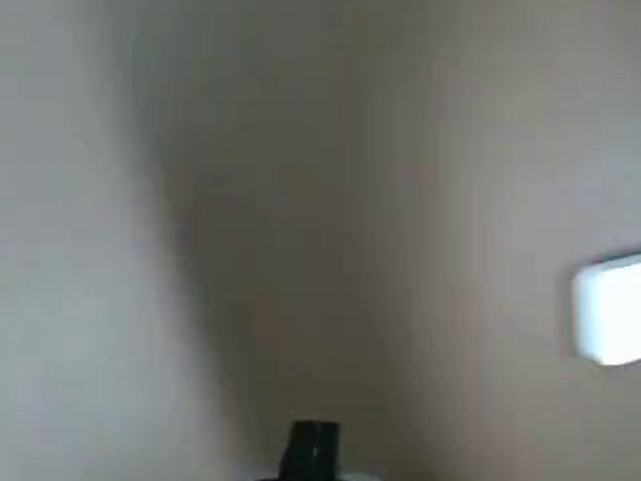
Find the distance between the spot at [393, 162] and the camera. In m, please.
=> 0.410 meters
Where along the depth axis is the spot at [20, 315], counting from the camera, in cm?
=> 37.4 centimeters
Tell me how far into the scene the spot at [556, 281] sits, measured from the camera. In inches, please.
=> 17.6 inches
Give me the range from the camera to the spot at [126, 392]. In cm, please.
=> 39.2 centimeters
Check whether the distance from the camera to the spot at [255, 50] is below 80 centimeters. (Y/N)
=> Y
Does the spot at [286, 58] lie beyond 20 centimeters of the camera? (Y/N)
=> Y
